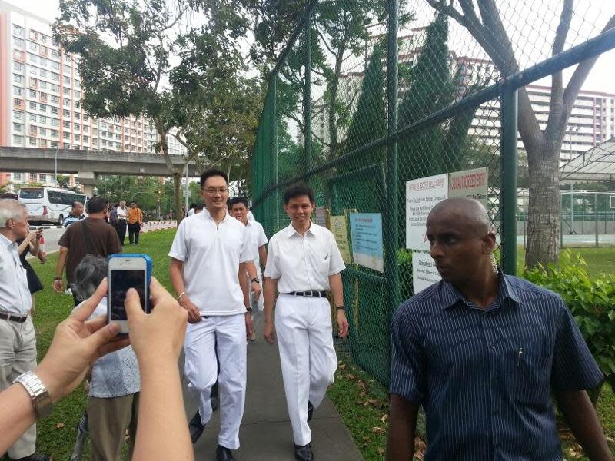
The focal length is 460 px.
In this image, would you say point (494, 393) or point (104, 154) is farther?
point (104, 154)

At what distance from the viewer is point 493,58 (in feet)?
7.89

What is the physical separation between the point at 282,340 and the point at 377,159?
1.86 meters

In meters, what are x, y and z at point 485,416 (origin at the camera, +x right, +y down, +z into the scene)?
(0.58, 0.60, 1.48)

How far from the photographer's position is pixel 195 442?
360 cm

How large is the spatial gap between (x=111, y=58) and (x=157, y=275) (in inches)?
311

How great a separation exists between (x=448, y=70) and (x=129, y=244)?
1974 centimetres

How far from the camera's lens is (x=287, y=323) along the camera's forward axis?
3.59 meters

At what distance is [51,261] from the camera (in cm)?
1572

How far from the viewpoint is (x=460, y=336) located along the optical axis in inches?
60.3

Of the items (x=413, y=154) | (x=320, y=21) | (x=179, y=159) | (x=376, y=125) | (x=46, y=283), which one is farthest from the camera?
(x=179, y=159)

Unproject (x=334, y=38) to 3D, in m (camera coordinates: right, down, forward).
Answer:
(0.31, -2.15, 5.13)

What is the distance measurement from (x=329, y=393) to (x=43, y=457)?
99.0 inches

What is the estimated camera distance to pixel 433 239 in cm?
162

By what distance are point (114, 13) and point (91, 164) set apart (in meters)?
32.4

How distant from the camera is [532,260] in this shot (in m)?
4.68

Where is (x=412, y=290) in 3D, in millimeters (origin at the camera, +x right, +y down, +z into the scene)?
(895, 508, 3906)

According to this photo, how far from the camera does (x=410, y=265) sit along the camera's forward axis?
418 centimetres

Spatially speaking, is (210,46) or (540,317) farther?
(210,46)

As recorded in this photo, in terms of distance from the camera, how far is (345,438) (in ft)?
12.0

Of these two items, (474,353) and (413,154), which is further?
(413,154)

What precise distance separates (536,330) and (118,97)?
1700 cm

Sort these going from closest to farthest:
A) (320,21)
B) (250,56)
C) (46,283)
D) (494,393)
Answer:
(494,393), (320,21), (46,283), (250,56)
